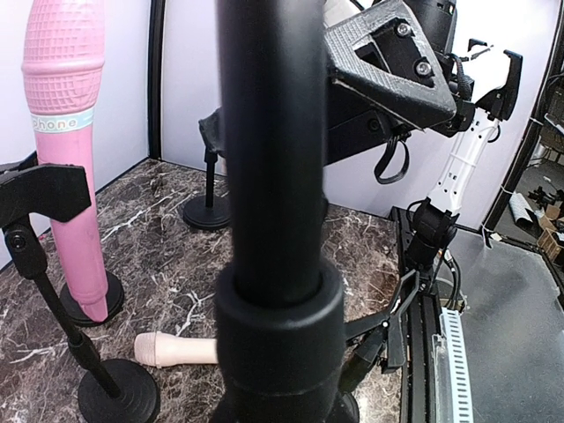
Input: distance from camera to point (x=364, y=31)?
Output: That's 10 cm.
Input: distance from camera to point (x=445, y=123)?
Output: That's 23 cm.
Input: distance from camera to point (x=354, y=85)?
Output: That's 9 cm.
Input: distance from camera to point (x=458, y=240)?
Output: That's 69 cm.
Input: distance from camera to point (x=205, y=296)?
Output: That's 46 cm.
Input: distance from camera to point (x=338, y=54)?
Output: That's 9 cm.
